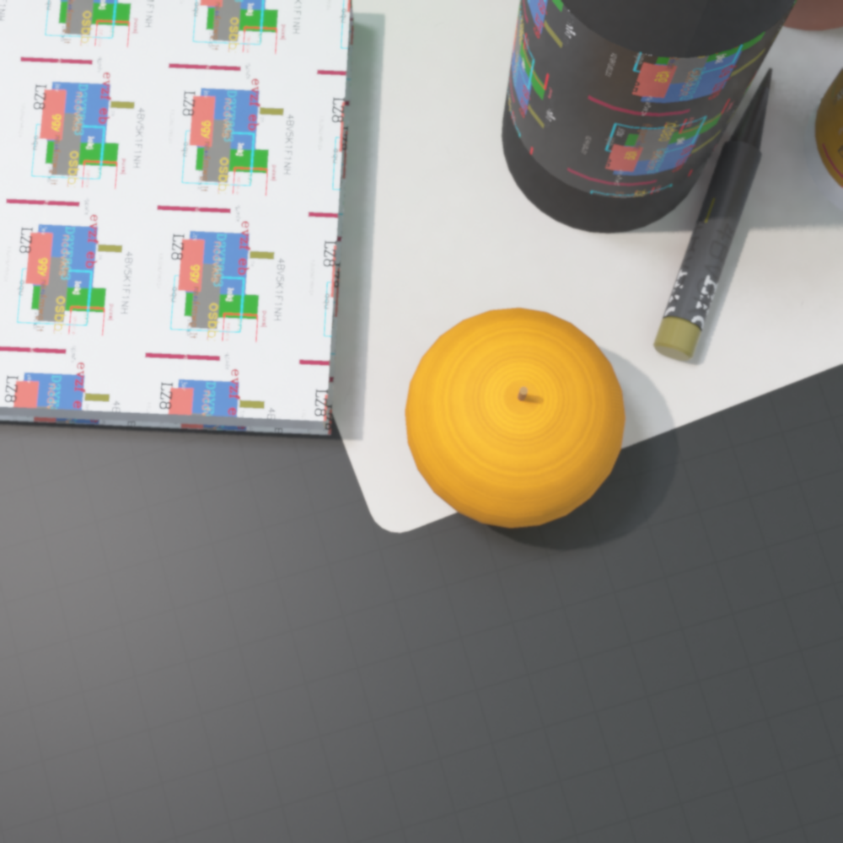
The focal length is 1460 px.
Any idea how far the surface at (667, 205) is from the marker at (714, 232)? Tell me briefly.
Answer:
Roughly 1.9 cm.
What distance separates the marker at (714, 232) from the camera? Tell me briefly.
Answer:
51.5 cm or so.
Say the depth of the surface at (174, 340). Tell me briefly.
Answer:
The camera is 49.4 cm from the surface at (174, 340).
Which sits in front relative to the camera, the surface at (183, 378) or the surface at (729, 83)? Tell me briefly.
Answer:
That's the surface at (729, 83).
